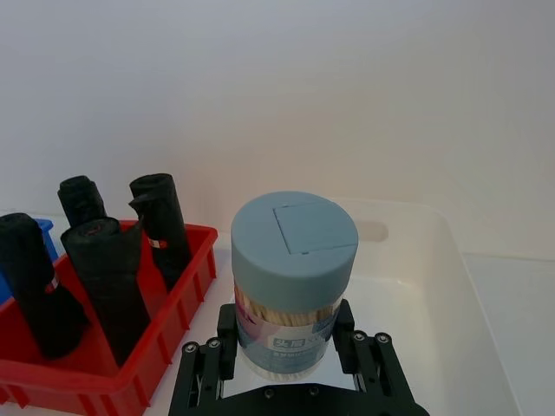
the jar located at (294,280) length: 0.08 m.
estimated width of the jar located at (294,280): 0.04 m.
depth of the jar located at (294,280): 0.11 m.
